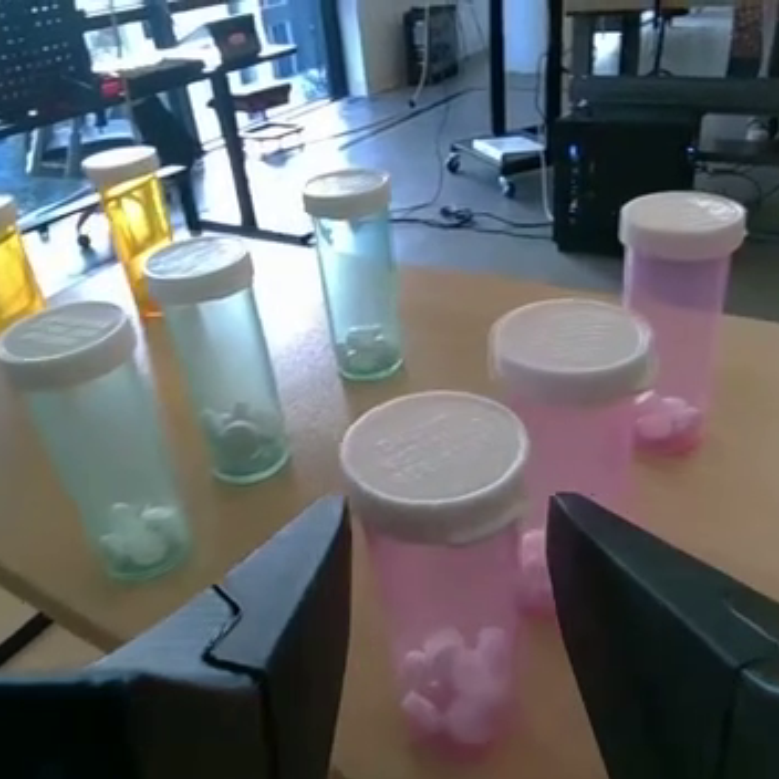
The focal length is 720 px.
**With the camera turned upside down around its lens axis, which side of the white cap located at (434, 445) would the pink medicine bottle located at (572, 344) be on, right or left?**
Left.

**If the photo were rotated 90 degrees clockwise, would the white cap located at (434, 445) appear below or above the pink medicine bottle located at (572, 344)?**
Above.

